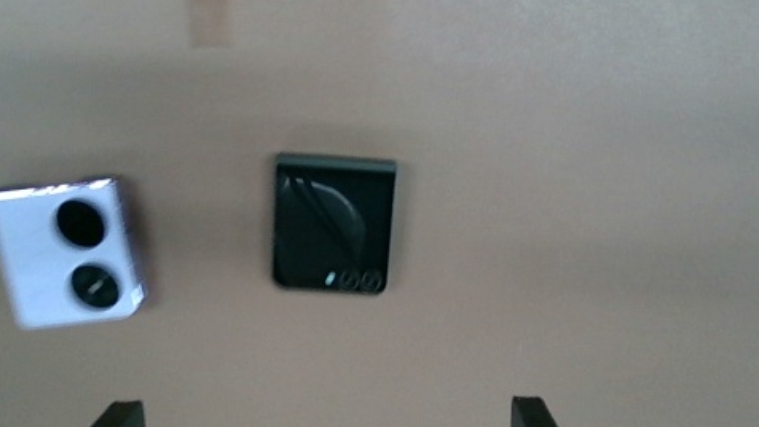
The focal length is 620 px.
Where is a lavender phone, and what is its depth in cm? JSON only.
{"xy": [67, 250], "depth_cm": 36.7}
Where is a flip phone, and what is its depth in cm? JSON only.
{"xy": [335, 223], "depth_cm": 37.4}
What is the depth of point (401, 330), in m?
0.402
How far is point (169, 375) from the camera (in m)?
0.405
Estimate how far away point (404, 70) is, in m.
0.364
